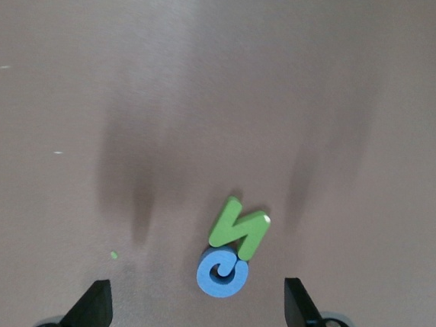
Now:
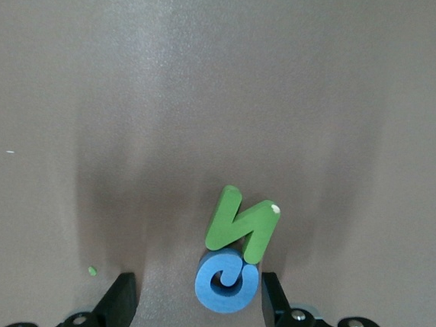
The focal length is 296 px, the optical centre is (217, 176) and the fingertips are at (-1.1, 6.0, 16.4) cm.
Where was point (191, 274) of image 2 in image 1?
[194, 264]
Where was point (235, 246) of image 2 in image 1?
[232, 245]
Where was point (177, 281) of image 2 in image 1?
[181, 269]
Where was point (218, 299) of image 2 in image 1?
[214, 286]
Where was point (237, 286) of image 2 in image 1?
[230, 276]
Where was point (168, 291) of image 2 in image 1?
[173, 276]
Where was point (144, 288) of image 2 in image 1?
[154, 272]
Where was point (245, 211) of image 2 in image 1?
[243, 217]
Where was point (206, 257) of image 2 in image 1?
[207, 251]
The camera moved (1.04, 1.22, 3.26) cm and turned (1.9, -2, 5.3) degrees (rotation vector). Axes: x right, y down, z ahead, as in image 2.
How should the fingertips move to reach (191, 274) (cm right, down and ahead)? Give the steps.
Same point in image 1: (194, 264)
Lens distortion: small
Corrected for the turn = (194, 264) rotated by (-1.9, 2, -5.3) degrees = (213, 276)
Shift in x = 213 − 191 = 22 px
Pixels from centre = 213 − 217 = -4 px
Depth = (focal length × move right − pixels from centre × move ahead) ÷ shift = (296 × 1.04 − (-4) × 3.26) ÷ 22 = (307.84 − (-13.04)) ÷ 22 = 320.88 ÷ 22 = 14.6 cm
Right of the camera = (x − centre x) × depth ÷ focal length = (191 − 217) × 14.6 ÷ 296 = -1.3 cm
Down from the camera = (y − centre y) × depth ÷ focal length = (274 − 176) × 14.6 ÷ 296 = 4.8 cm
From the fingertips = (right, down, depth) − fingertips = (-1.3, 4.8, 14.6) − (-1.1, 6.0, 16.4) = (-0.2, -1.2, -1.8) cm
Between the fingers? maybe
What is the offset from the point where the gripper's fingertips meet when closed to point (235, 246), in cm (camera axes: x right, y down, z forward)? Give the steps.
Same point in image 1: (232, 245)
Lens distortion: small
Corrected for the turn = (232, 245) rotated by (-1.9, 2, -5.3) degrees = (249, 253)
Shift in x = 249 − 235 = 14 px
Pixels from centre = 249 − 217 = 32 px
Depth = (focal length × move right − pixels from centre × move ahead) ÷ shift = (296 × 1.04 − 32 × 3.26) ÷ 14 = (307.84 − 104.32) ÷ 14 = 203.52 ÷ 14 = 14.5 cm
Right of the camera = (x − centre x) × depth ÷ focal length = (235 − 217) × 14.5 ÷ 296 = 0.9 cm
Down from the camera = (y − centre y) × depth ÷ focal length = (246 − 176) × 14.5 ÷ 296 = 3.4 cm
From the fingertips = (right, down, depth) − fingertips = (0.9, 3.4, 14.5) − (-1.1, 6.0, 16.4) = (2.0, -2.6, -1.9) cm
Between the fingers? no
